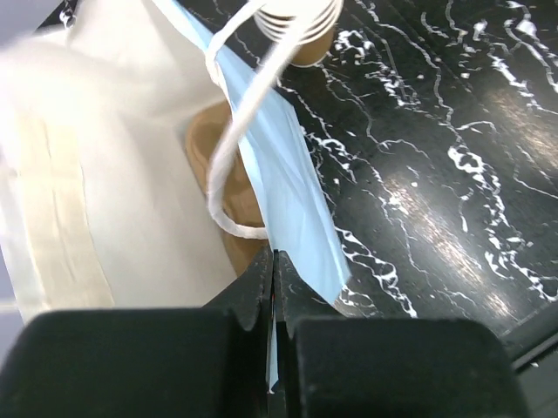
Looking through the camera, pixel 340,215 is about 0.414 meters away.
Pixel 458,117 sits 0.390 meters from the camera.
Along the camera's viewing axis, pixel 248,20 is 0.430 meters out.
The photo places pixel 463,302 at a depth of 0.392 meters.
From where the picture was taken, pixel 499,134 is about 0.383 meters away.
